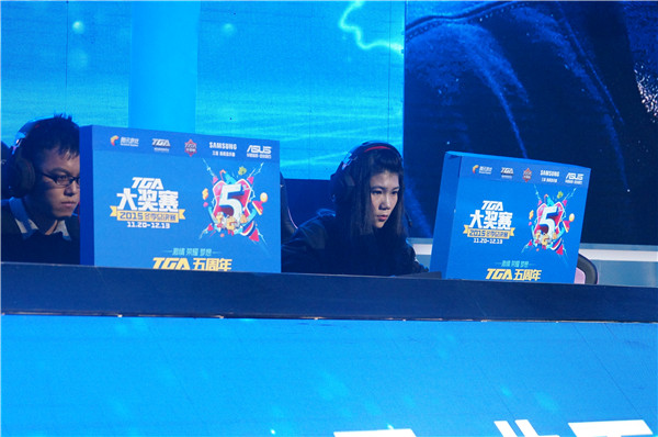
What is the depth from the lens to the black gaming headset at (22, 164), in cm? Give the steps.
Edge pixels: (24, 124), (19, 197)
Real size across the view ≈ 18.9 cm
Size in pixels = √((24 − 19)² + (197 − 124)²) = 73 px
Focal length ≈ 1880 px
Depth = focal length × real size / size in pixels = 1880 × 18.9 / 73 = 486.7 cm
